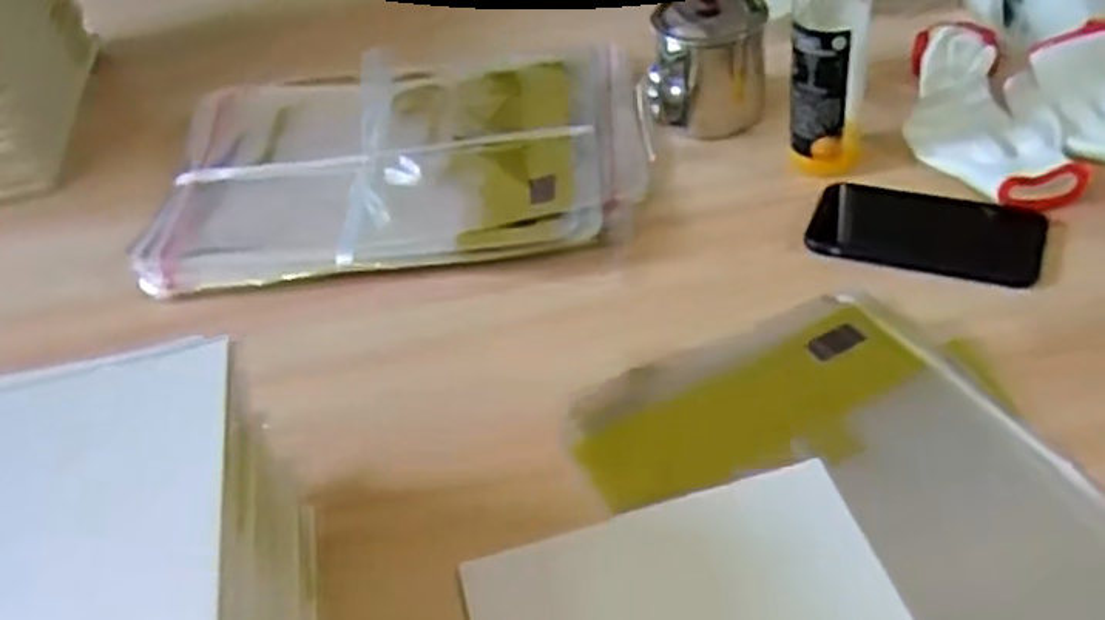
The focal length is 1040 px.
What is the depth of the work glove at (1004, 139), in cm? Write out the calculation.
Endpoints: (918, 32), (1046, 210)
Physical size ≈ 16.6 cm
Size in the image = √((1046 - 918)² + (210 - 32)²) = 219 px
Distance = focal length × physical size / size in the image = 1040 × 16.6 / 219 = 78.8 cm
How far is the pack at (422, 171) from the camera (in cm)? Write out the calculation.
Endpoints: (133, 243), (649, 184)
Physical size ≈ 41.8 cm
Size in the image = √((649 - 133)² + (243 - 184)²) = 519 px
Distance = focal length × physical size / size in the image = 1040 × 41.8 / 519 = 83.8 cm
